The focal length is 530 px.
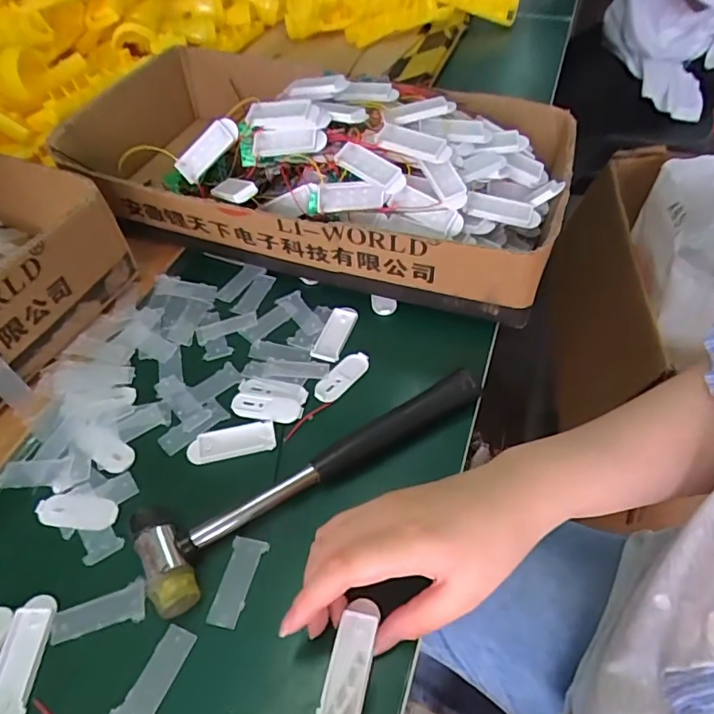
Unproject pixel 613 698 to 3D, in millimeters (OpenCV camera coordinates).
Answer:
(148, 197, 305)

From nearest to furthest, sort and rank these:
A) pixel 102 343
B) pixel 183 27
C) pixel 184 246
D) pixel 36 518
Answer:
pixel 36 518 → pixel 102 343 → pixel 184 246 → pixel 183 27

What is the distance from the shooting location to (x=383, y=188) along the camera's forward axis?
0.383 m

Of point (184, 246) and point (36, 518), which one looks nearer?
point (36, 518)

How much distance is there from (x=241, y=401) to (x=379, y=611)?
16.7 centimetres

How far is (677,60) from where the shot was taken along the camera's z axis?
971 millimetres

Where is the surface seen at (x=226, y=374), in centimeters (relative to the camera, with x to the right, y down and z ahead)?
(-9.7, 1.3, 39.1)

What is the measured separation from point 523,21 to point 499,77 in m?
0.090

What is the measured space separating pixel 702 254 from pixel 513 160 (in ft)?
2.487

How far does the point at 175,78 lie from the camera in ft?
1.846

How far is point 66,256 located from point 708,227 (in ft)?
3.422

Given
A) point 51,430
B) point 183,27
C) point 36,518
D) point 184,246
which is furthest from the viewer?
point 183,27

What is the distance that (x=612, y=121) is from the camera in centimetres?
103.5

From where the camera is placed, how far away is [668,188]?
0.938m

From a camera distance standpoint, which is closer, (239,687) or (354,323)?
(239,687)

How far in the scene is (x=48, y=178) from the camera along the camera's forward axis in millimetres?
407

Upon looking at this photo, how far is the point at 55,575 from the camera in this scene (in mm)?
299

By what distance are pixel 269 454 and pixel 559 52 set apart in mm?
870

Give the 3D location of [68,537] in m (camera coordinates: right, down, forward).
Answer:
(-0.172, 0.107, 0.314)

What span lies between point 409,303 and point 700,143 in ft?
3.459

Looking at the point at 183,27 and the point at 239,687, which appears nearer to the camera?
the point at 239,687

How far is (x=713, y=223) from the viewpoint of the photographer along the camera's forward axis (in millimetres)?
957

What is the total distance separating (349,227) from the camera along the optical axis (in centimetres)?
37.6
